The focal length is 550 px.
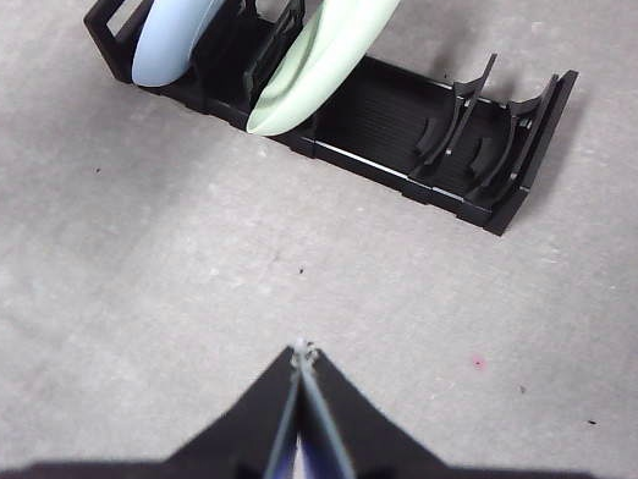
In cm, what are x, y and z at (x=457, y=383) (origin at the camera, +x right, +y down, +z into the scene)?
(10.7, 11.1, 42.8)

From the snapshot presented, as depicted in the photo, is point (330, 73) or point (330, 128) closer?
point (330, 73)

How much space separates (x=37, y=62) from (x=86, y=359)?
1.041 feet

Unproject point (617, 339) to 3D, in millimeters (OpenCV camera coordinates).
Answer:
(233, 78, 436)

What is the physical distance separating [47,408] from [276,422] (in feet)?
1.350

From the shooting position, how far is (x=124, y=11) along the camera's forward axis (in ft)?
1.880

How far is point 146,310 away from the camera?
0.459 m

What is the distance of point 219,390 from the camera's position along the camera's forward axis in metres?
0.432

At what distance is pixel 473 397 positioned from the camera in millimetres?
423

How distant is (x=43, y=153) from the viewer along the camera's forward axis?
52.0 centimetres

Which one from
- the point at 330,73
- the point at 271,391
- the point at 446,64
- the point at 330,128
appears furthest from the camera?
the point at 446,64

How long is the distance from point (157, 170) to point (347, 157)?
17.7 cm

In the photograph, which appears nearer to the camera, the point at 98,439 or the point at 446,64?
the point at 98,439

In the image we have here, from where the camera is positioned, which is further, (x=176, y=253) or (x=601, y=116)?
(x=601, y=116)

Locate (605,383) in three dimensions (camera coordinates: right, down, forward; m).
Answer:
(0.218, 0.109, 0.424)

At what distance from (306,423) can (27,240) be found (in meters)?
0.453

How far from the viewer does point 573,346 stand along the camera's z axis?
43.5 cm

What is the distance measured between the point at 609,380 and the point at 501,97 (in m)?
0.267

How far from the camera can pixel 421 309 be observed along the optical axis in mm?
451

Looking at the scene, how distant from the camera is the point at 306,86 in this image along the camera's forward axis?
1.231 ft

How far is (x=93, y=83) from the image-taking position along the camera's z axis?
0.550 meters

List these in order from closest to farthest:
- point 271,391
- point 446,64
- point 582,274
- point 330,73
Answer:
point 271,391 < point 330,73 < point 582,274 < point 446,64

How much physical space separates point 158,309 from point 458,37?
0.389 metres
